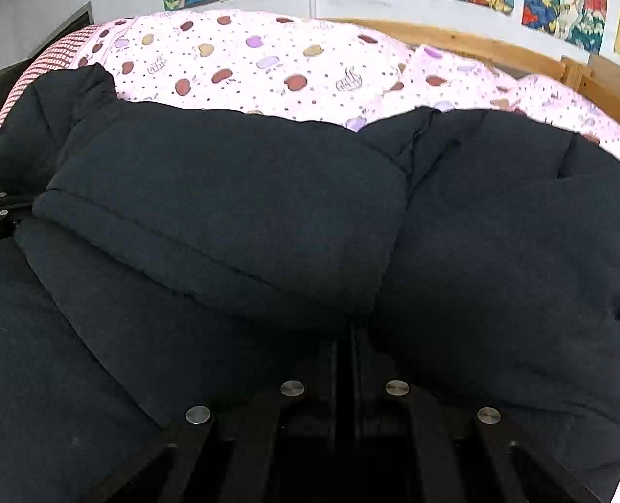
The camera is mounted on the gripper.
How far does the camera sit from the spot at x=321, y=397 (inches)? 3.0 inches
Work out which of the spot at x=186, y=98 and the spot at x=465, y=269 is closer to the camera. the spot at x=465, y=269
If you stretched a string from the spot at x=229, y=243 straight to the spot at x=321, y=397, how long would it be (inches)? 2.5 inches
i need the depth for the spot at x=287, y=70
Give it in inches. 8.7 inches
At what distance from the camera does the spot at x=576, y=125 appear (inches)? 6.5 inches
